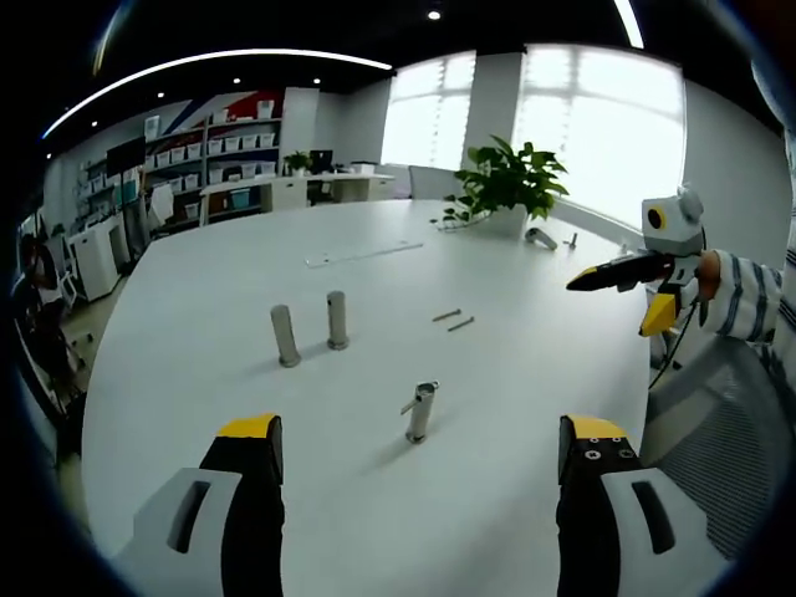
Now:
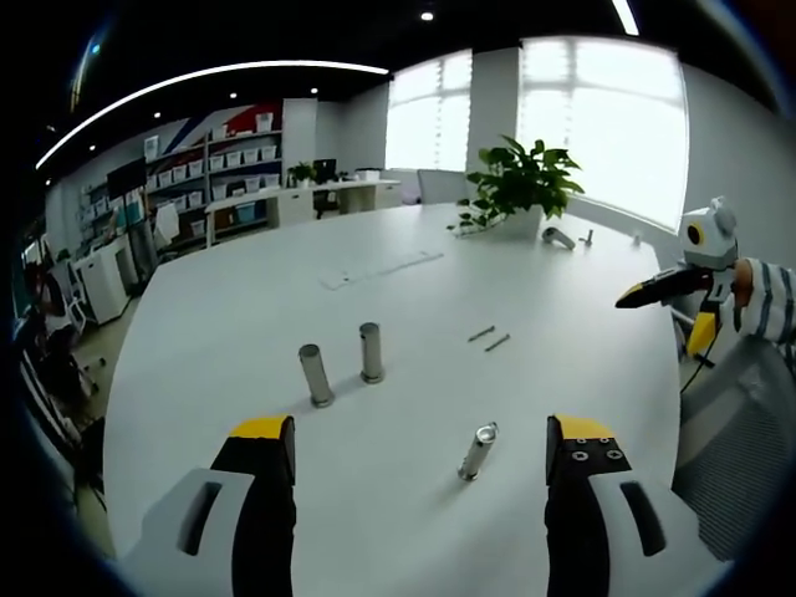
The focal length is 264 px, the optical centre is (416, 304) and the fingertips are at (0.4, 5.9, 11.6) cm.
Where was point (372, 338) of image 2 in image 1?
[338, 306]
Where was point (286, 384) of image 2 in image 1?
[259, 347]
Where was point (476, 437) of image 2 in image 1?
[416, 392]
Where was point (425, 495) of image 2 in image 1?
[372, 452]
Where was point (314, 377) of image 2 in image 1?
[283, 339]
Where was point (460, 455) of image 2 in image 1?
[410, 419]
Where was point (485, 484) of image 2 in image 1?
[433, 448]
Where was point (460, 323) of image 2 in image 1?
[428, 305]
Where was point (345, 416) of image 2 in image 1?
[309, 377]
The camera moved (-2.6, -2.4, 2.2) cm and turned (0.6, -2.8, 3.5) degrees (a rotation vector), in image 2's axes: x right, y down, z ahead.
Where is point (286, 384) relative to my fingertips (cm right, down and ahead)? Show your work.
Same point in image 1: (259, 347)
Lens distortion: too large to triangulate
Depth by eye ≈ 25.3 cm
Right of the camera ≈ -14.1 cm
Down from the camera ≈ 8.7 cm
From the fingertips = (right, down, depth) − fingertips = (-14.1, 8.7, 25.3) − (0.4, 5.9, 11.6) = (-14.5, 2.8, 13.7) cm
If I closed now, would that point be between the fingertips? no
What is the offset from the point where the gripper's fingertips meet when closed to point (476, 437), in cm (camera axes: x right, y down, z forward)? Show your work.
Same point in image 1: (416, 392)
Lens distortion: too large to triangulate
Depth by eye ≈ 15.1 cm
Right of the camera ≈ 3.9 cm
Down from the camera ≈ 8.5 cm
From the fingertips = (right, down, depth) − fingertips = (3.9, 8.5, 15.1) − (0.4, 5.9, 11.6) = (3.5, 2.6, 3.5) cm
If I closed now, would that point be between the fingertips? no
